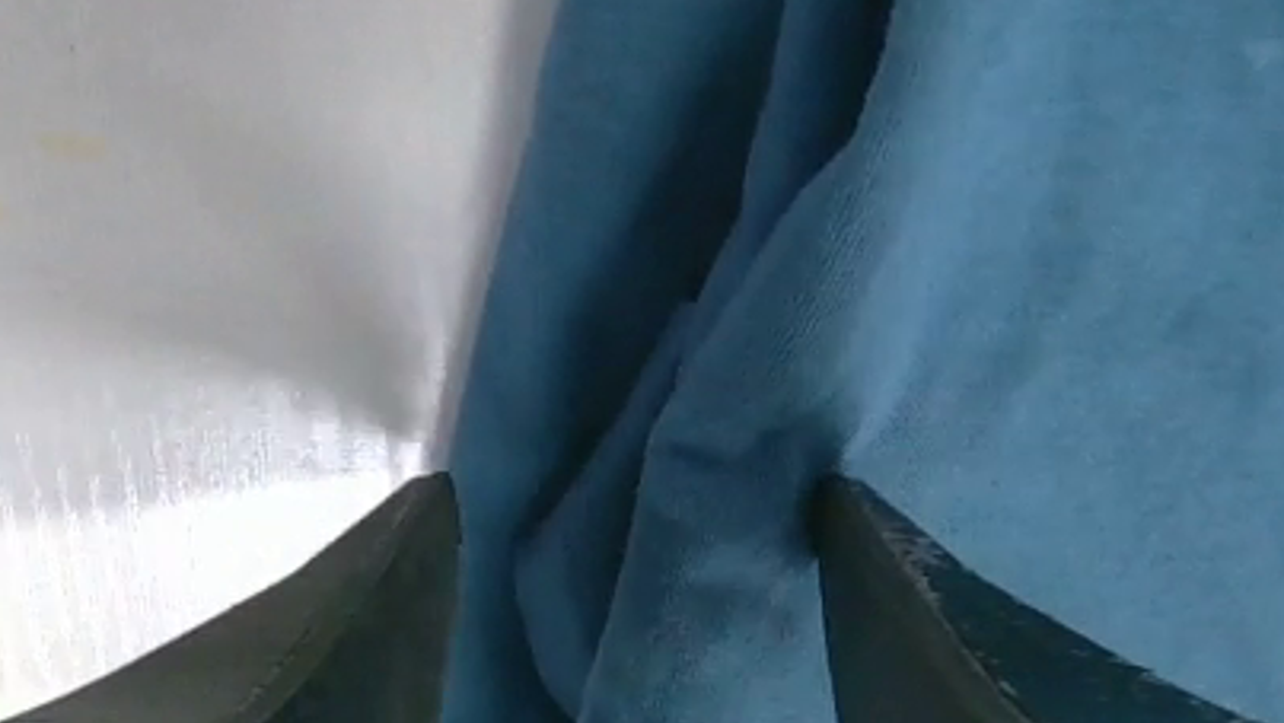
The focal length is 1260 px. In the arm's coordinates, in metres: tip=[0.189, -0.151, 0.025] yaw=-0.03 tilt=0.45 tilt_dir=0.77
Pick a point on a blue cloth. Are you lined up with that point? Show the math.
Blue cloth: pixel (1097, 132)
Where the gripper would land: (630, 511)
Error right in the picture ≈ 0.060 m
Error up in the picture ≈ 0.039 m
Picture right, in the arm's axes = (cos(yaw), sin(yaw)) = (cos(-0.03), sin(-0.03)) = (1.000, -0.030)
Picture up, in the arm's axes = (-sin(yaw), cos(yaw)) = (0.030, 1.000)
Move = error right × picture right + error up × picture up = 0.060 × (1.000, -0.030) + 0.039 × (0.030, 1.000) = (0.061, 0.037) m
Goal = tip + move = (0.189, -0.151) + (0.061, 0.037) = (0.250, -0.114) m
Length of the move = √(0.061² + 0.037²) = 0.071 m
Lined up (within 0.02 m)? 0.071 ≥ 0.02, so no
